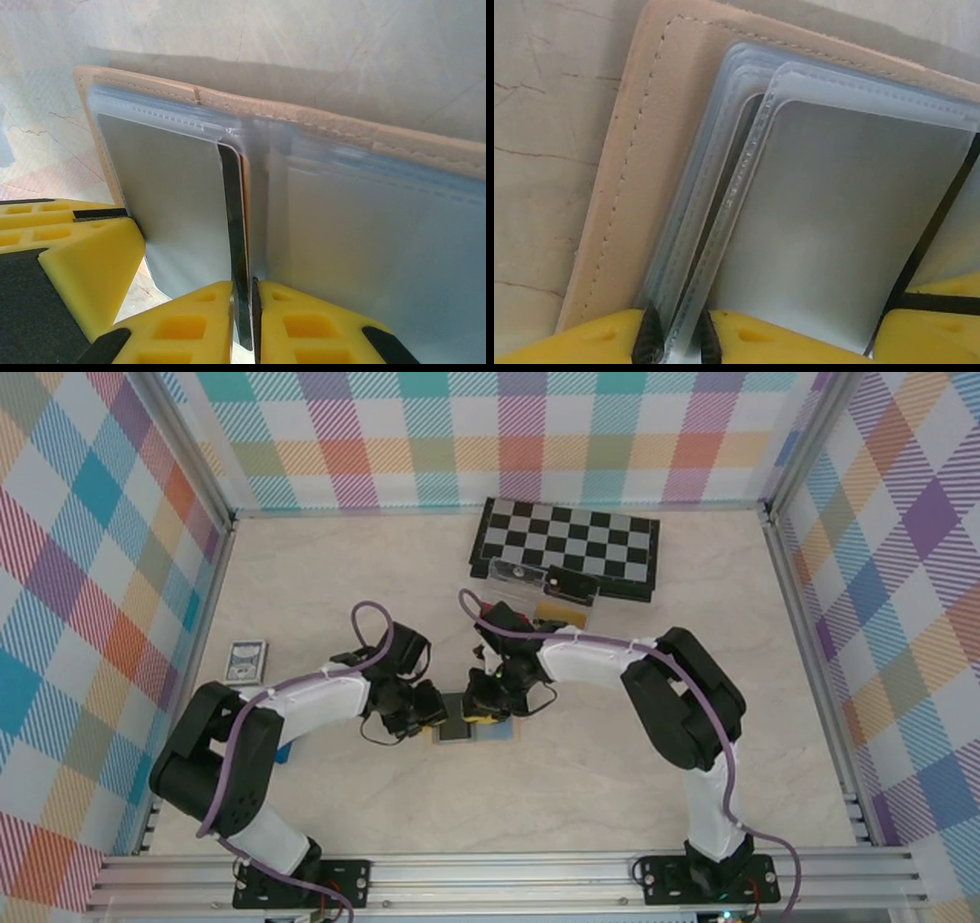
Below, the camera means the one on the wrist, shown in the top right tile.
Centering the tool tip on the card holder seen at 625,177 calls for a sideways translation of 1 centimeter left.
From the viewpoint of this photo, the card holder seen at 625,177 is 8 centimeters away.
